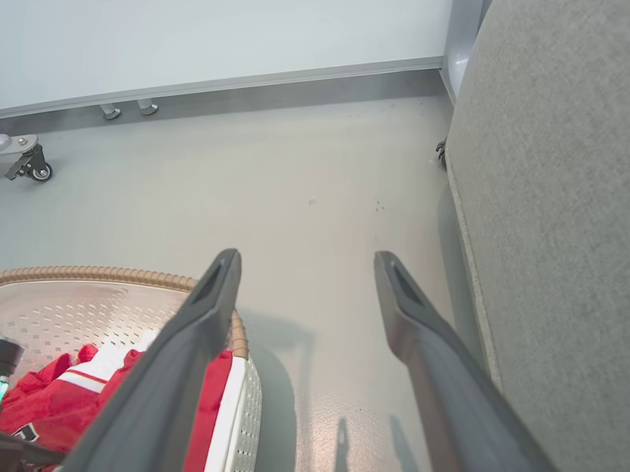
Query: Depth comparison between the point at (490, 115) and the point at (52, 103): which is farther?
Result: The point at (52, 103) is farther.
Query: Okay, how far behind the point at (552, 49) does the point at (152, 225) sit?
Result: By about 31.5 cm.
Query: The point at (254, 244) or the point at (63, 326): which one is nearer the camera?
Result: The closer one is the point at (63, 326).
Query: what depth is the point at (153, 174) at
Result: It's roughly 55.6 cm from the lens.
